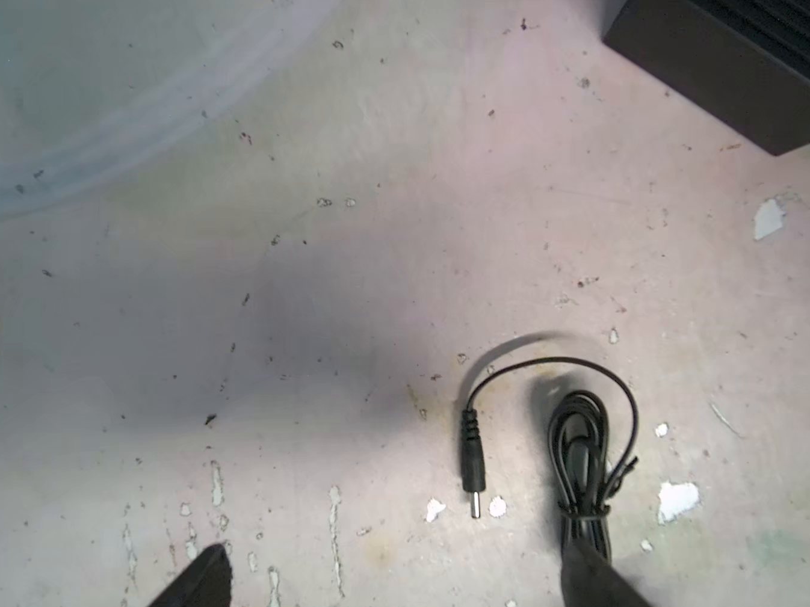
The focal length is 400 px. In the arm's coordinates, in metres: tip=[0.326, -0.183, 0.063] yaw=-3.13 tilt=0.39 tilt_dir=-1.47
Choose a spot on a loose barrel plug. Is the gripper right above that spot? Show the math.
Loose barrel plug: at (473, 469)
Going straight down, the gripper lands at: (394, 461)
Offset right in the picture ≈ 0.029 m
Offset up in the picture ≈ 0.000 m
Picture right, in the arm's axes = (cos(yaw), sin(yaw)) = (cos(-3.13), sin(-3.13)) = (-1.000, -0.012)
Picture up, in the arm's axes = (-sin(yaw), cos(yaw)) = (0.012, -1.000)
Move = offset right * picture right + offset up * picture up = 0.029 * (-1.000, -0.012) + 0.000 * (0.012, -1.000) = (-0.029, 0.000) m
Target = tip + move = (0.326, -0.183) + (-0.029, 0.000) = (0.297, -0.183) m
Length of the move = sqrt((-0.029)^2 + 0.000^2) = 0.029 m
Lined up (within 0.02 m)? 0.029 >= 0.02, so no
